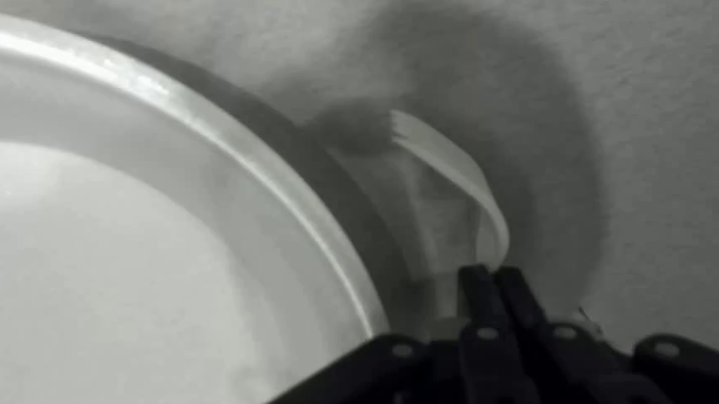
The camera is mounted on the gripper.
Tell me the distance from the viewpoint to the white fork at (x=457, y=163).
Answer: ~17.3 centimeters
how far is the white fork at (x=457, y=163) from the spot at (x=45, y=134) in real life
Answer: ~11.0 centimeters
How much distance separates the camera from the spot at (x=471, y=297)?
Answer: ~14.9 centimeters
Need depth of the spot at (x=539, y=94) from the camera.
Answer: ~17.2 centimeters
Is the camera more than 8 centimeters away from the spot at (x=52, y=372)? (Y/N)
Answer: Y
